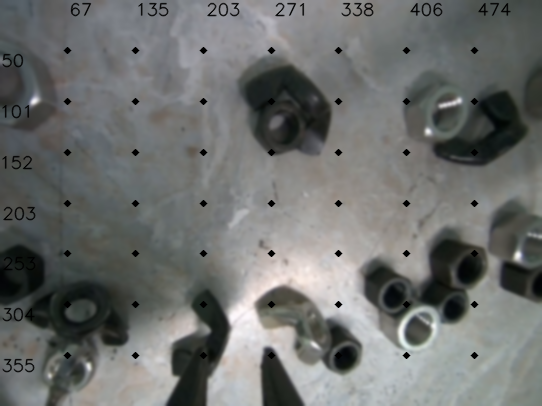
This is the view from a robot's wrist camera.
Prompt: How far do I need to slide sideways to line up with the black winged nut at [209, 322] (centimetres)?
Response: left 1.0

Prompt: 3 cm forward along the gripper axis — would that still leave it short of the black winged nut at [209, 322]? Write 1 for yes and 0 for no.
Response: 0

